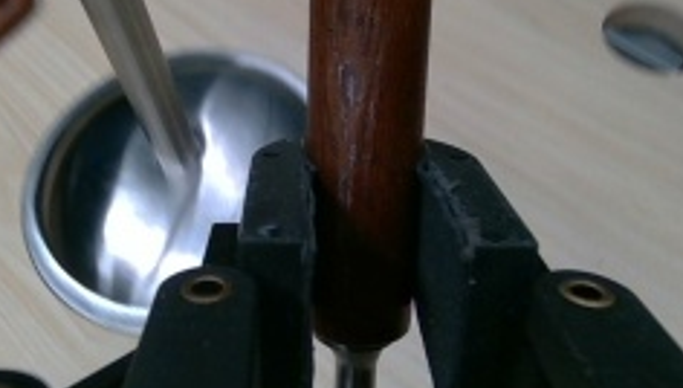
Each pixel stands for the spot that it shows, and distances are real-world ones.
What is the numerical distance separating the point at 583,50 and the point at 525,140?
0.062 meters

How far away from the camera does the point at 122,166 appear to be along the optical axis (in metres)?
0.275

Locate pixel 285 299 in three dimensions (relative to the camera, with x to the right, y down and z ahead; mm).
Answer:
(-6, 12, 72)

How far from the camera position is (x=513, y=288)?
0.071 meters

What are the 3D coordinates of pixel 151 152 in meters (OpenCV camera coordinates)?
(-0.085, -0.019, 0.275)

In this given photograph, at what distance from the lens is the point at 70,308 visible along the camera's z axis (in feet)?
0.829

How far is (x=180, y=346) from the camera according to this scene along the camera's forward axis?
5.9cm

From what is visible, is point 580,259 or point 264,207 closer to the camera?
point 264,207

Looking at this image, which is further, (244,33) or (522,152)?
(244,33)

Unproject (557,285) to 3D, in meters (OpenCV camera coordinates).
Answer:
(0.023, 0.010, 0.070)

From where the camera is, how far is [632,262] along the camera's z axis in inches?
10.20

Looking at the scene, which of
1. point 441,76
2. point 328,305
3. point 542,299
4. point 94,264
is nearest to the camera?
point 542,299

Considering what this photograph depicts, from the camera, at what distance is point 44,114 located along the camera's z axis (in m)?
0.298

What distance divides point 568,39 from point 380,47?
262 millimetres

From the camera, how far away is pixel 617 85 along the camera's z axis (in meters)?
0.299

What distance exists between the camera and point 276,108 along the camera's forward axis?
28.8 cm

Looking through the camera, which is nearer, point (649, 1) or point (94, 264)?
point (94, 264)

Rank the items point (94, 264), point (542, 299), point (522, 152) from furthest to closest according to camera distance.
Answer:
point (522, 152) > point (94, 264) > point (542, 299)

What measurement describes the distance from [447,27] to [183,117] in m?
0.146

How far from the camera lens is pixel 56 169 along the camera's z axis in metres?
0.276

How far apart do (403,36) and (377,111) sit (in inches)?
0.41

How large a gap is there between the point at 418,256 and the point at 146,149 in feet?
0.698

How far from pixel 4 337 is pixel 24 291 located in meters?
0.019
